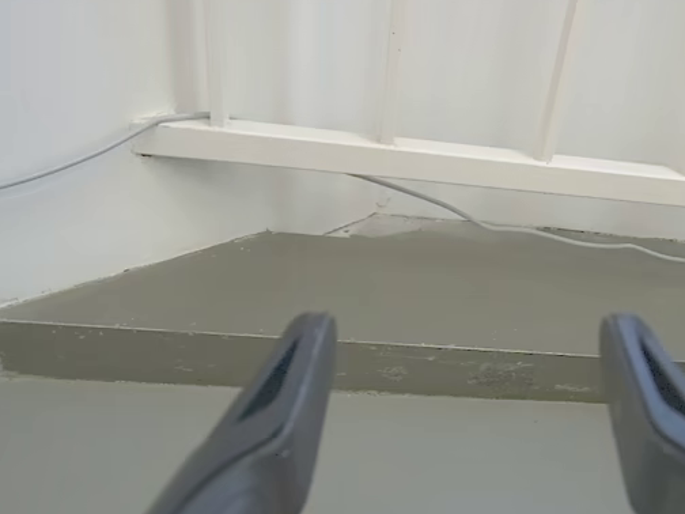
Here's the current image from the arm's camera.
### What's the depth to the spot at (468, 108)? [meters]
0.963 m

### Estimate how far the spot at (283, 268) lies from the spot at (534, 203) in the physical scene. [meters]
0.394 m

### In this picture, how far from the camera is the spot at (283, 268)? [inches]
34.1 in

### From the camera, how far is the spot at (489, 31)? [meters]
0.910 m

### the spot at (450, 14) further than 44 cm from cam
yep

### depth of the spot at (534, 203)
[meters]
0.985 m

